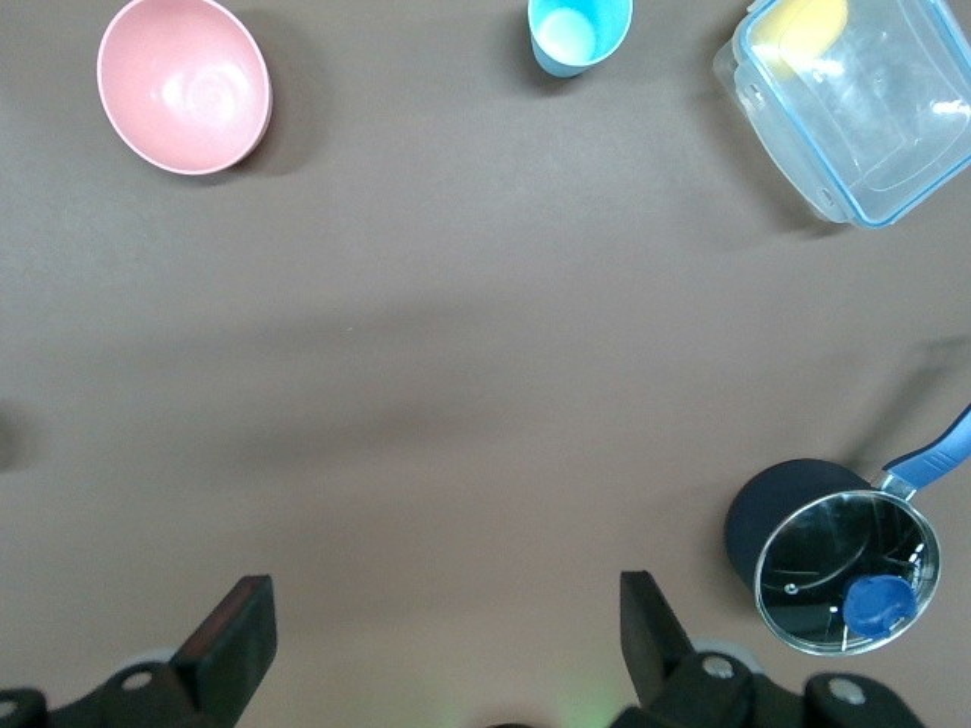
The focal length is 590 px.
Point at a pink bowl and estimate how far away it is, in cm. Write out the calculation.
Pixel: (185, 85)
Endpoints: (99, 87), (270, 87)
Apparent size = 270 - 99 = 171 px
Physical size ≈ 13.5 cm
Distance = focal length * physical size / apparent size = 590 * 13.5 / 171 = 46.6 cm
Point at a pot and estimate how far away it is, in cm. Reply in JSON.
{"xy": [826, 555], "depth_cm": 59.0}
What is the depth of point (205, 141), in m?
0.503
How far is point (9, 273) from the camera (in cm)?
54.8
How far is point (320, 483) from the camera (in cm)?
60.0
